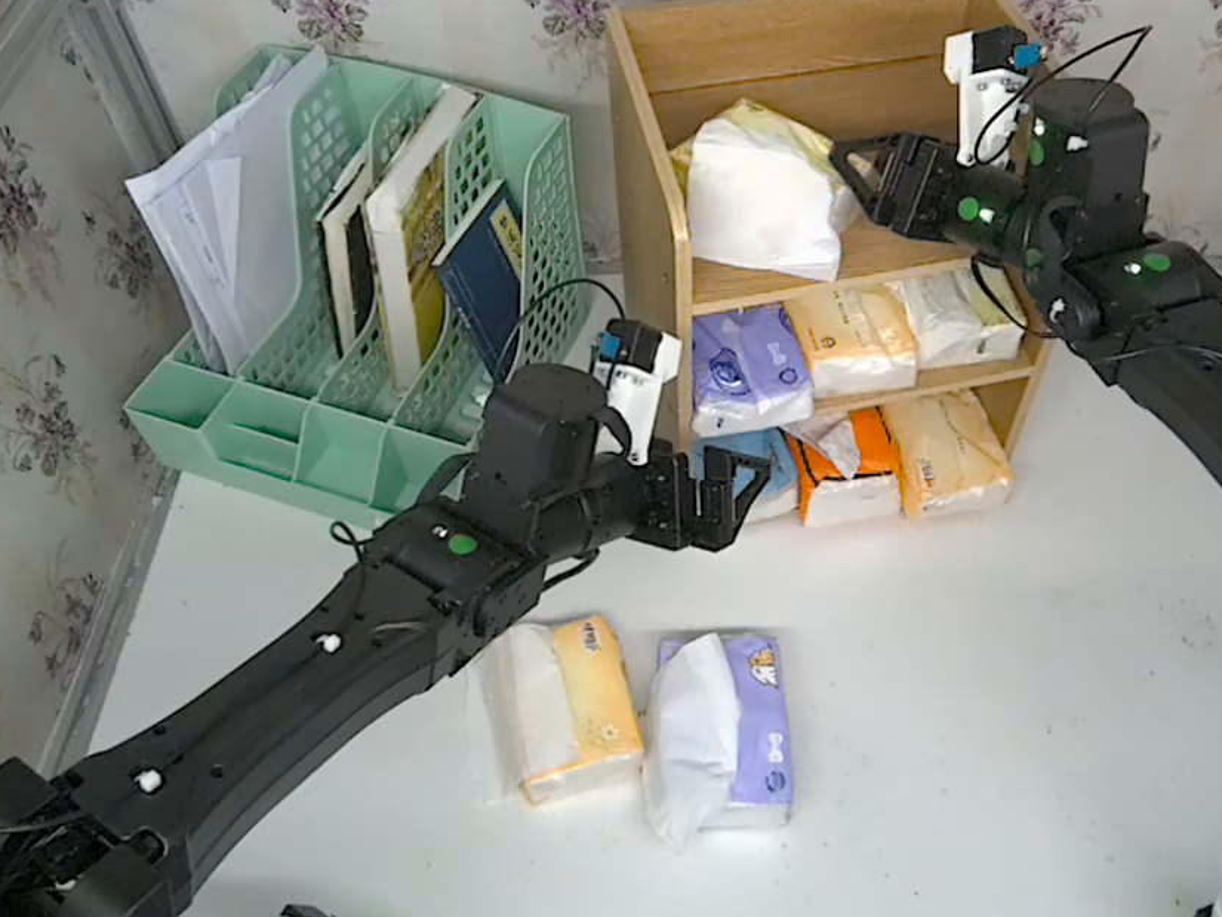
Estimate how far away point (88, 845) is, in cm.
43.9
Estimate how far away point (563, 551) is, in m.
0.660
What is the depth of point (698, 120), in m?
0.791
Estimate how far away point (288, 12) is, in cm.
102.8
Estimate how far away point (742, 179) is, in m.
0.771
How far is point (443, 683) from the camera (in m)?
0.573
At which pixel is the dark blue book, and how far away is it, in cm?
(480, 271), 102.2 cm
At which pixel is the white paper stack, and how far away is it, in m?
(225, 212), 0.931 m
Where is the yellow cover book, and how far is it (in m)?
(408, 211), 0.914 m
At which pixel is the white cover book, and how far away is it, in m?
(347, 224), 0.974 m
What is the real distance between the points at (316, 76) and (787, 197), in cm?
50.4
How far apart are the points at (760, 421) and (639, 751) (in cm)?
27.3
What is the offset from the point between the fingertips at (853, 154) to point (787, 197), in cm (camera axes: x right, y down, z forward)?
-5.2, 3.7, -3.2
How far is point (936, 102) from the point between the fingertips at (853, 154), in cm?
14.8
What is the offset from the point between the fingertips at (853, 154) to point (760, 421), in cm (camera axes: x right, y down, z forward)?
-6.7, 20.1, 4.0
